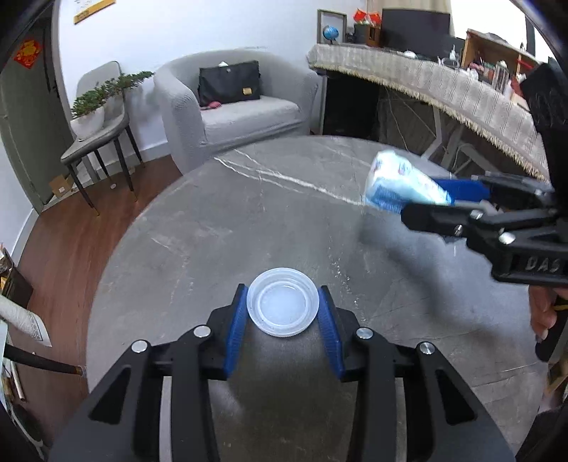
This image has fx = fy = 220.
Query: Taking 7.4 inches as the threshold, is point column 347, row 301 beyond it from the camera? Yes or no?
Result: no
Query: I need to know if point column 329, row 69 is closer than 69 inches to the camera. Yes or no?
Result: yes
Query: Going by depth from the camera, is point column 194, row 130 the nearer one relative to point column 124, row 181? Yes or no?
Result: yes
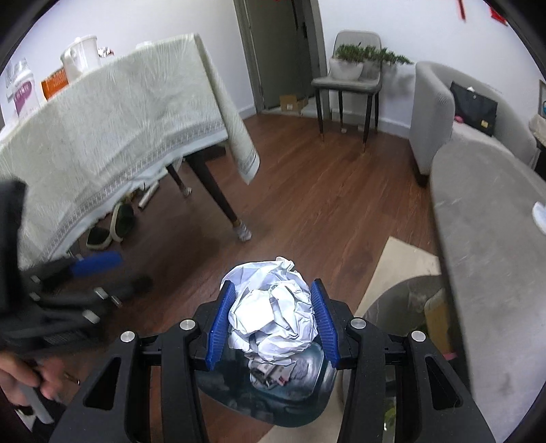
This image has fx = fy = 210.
Query: Taking 17 inches as the threshold, is point column 282, row 234 beyond it from the camera? Yes or no?
Result: yes
Query: I need to know if point column 340, row 360 is closer than 6 inches to the camera. Yes or no?
Result: yes
Query: Going by depth from the camera, is point column 413, row 218 the nearer one relative to point column 397, row 130? Yes or no?
Result: yes
